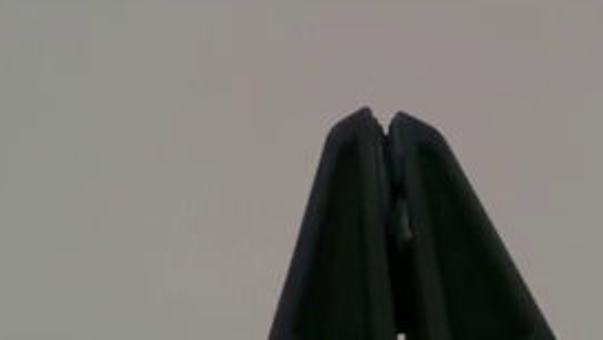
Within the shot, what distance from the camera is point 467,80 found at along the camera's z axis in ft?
1.549

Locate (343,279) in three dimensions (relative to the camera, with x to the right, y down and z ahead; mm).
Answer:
(5, 13, 85)

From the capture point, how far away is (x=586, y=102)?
449 mm

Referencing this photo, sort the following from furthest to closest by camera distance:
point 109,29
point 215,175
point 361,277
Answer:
point 109,29 → point 215,175 → point 361,277

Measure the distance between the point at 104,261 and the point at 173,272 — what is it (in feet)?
0.122

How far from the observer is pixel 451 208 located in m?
0.093

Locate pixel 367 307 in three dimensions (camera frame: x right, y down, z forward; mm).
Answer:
(7, 15, 81)

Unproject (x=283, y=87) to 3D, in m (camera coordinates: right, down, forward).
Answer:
(-0.012, -0.055, 0.477)

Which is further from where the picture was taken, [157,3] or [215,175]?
[157,3]

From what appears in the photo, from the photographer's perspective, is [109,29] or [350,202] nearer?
[350,202]

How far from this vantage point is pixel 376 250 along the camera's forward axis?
0.087m

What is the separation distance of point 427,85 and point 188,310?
21.8 cm

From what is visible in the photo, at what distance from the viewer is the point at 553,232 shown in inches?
14.69

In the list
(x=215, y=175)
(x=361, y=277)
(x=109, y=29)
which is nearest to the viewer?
(x=361, y=277)

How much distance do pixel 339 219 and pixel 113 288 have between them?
292 millimetres

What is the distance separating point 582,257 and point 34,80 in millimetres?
366

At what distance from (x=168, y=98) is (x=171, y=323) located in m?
0.177

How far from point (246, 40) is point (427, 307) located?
17.94 inches

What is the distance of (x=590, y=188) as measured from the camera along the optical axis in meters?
0.394

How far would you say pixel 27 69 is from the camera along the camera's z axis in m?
0.507

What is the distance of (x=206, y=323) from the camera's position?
346 mm

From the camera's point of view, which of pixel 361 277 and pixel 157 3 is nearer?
pixel 361 277

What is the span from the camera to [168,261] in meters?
0.374
